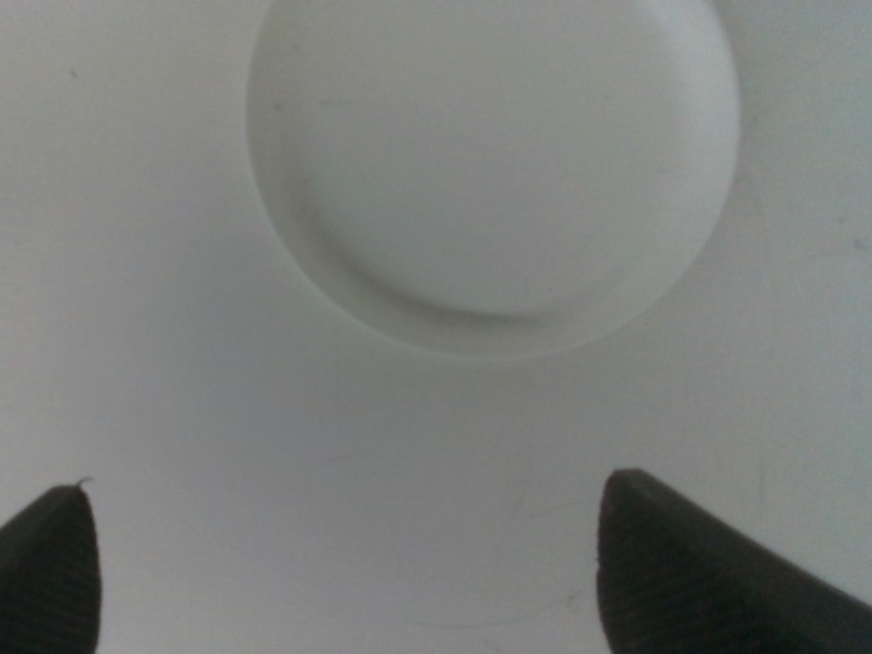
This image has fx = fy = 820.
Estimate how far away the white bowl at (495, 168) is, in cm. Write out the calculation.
Real span ≈ 18.0 cm
Edge pixels: (257, 180), (731, 180)
Span in the image = 731 − 257 = 474 px
Distance = focal length × real span ÷ span in the image = 820 × 18.0 ÷ 474 = 31.1 cm
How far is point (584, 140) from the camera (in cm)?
31.5
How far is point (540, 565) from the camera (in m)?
0.31
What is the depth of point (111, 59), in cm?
30.8
